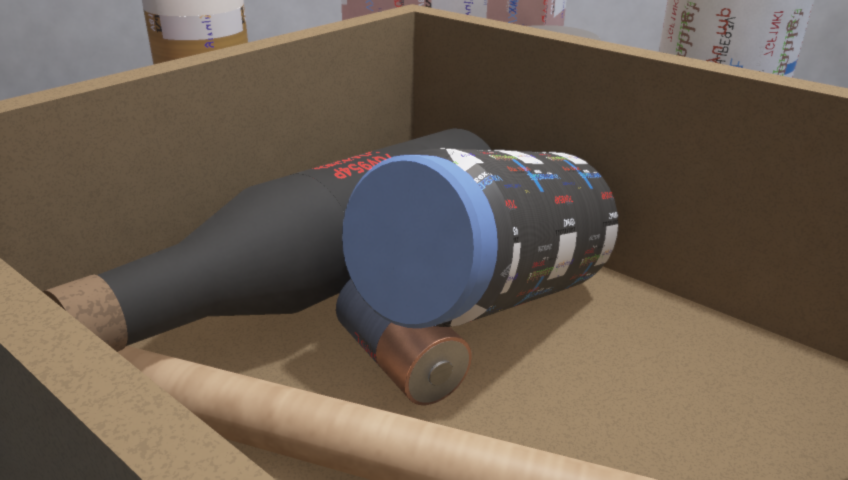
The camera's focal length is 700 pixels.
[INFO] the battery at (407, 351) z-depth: 28.0 centimeters.
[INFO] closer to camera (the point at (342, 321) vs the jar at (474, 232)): The jar at (474, 232).
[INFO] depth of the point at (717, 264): 34.5 centimeters.
